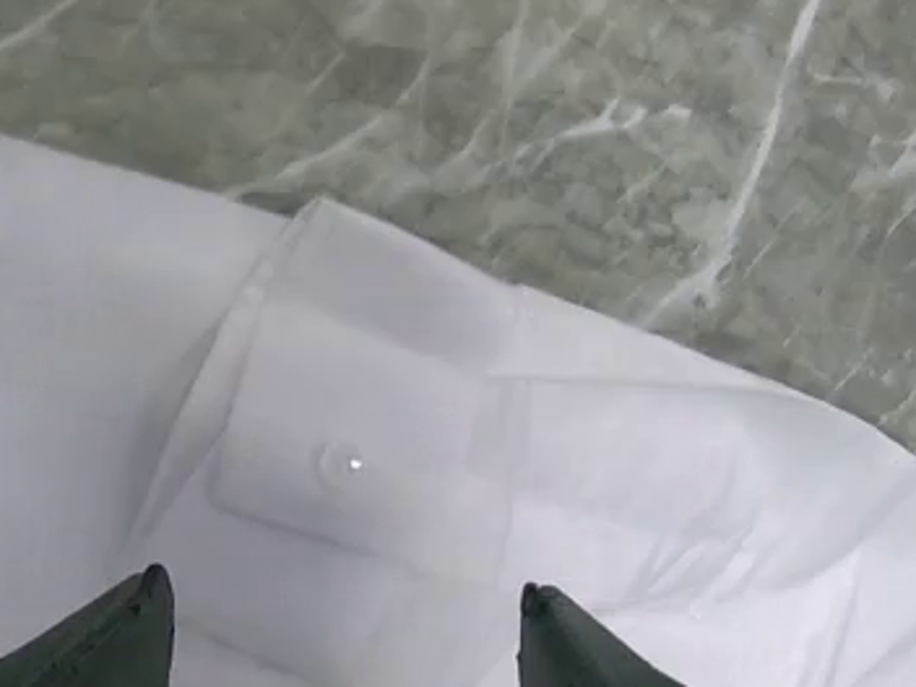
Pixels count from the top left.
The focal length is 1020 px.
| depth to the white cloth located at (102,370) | 217 mm |
